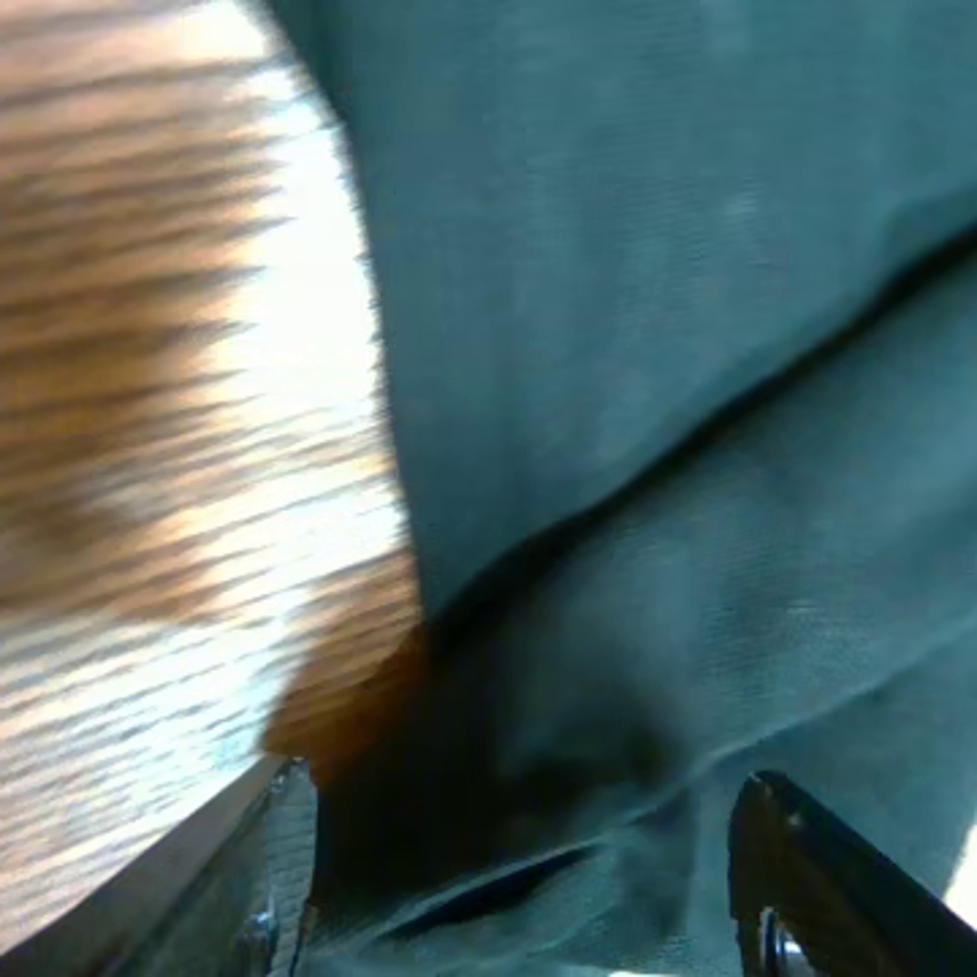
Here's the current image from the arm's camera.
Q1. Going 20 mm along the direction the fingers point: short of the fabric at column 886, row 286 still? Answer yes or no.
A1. yes

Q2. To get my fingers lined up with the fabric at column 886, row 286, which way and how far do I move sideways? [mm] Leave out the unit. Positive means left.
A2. -49

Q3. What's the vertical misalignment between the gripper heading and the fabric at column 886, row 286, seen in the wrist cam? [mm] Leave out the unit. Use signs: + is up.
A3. +44

